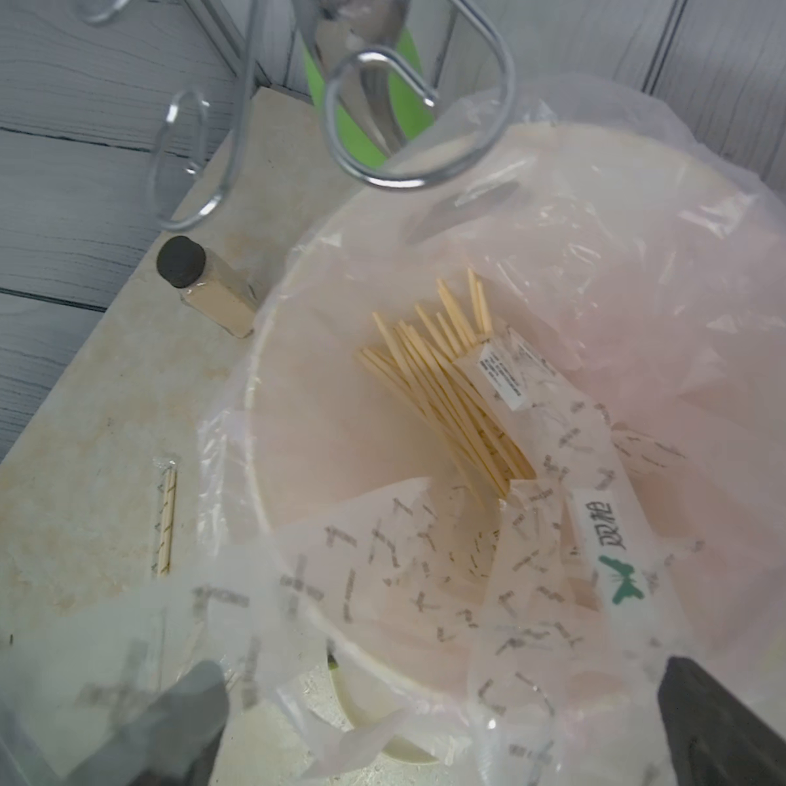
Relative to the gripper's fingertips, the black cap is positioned 24.1 cm to the left, 3.1 cm up and 34.8 cm forward.
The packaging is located 13.4 cm from the end effector's fingertips.
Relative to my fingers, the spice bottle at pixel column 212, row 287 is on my left.
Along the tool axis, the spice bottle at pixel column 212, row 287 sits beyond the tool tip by 34.4 cm.
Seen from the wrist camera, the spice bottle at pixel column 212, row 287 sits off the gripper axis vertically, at 0.7 cm up.
